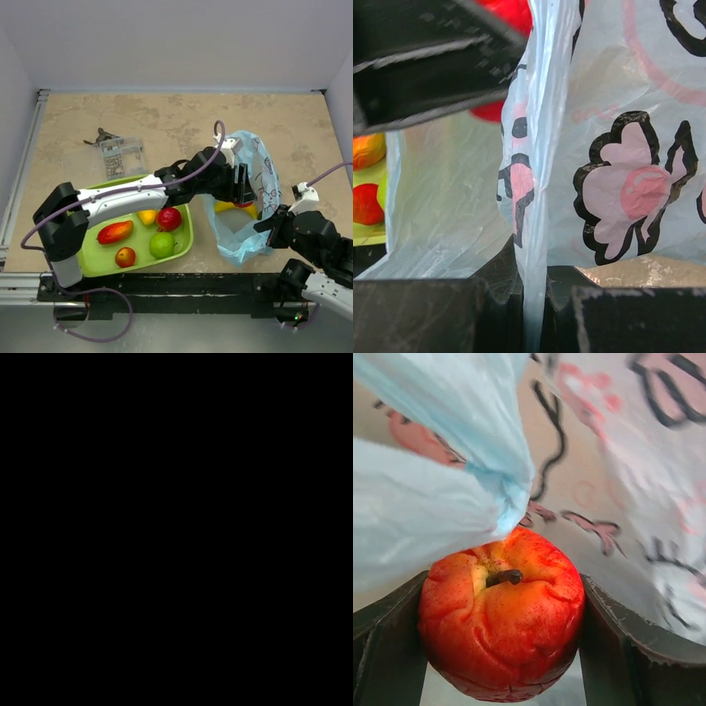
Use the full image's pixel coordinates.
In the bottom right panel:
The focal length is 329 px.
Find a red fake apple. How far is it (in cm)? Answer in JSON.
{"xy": [500, 630], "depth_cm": 9.8}
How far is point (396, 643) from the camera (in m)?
0.095
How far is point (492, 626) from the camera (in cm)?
9.8
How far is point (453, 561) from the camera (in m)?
0.112
